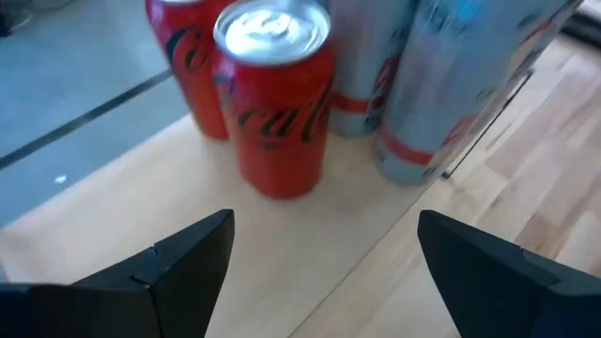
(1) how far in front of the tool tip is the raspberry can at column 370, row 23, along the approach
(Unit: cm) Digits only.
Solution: 9
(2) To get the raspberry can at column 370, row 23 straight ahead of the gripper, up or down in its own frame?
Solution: up
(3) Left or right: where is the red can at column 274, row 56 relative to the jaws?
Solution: left
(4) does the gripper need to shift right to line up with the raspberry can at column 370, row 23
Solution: Yes
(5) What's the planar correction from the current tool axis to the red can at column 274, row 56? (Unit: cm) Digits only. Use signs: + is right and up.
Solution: (-2, 6)
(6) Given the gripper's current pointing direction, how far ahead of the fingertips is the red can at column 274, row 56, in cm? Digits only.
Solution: 5
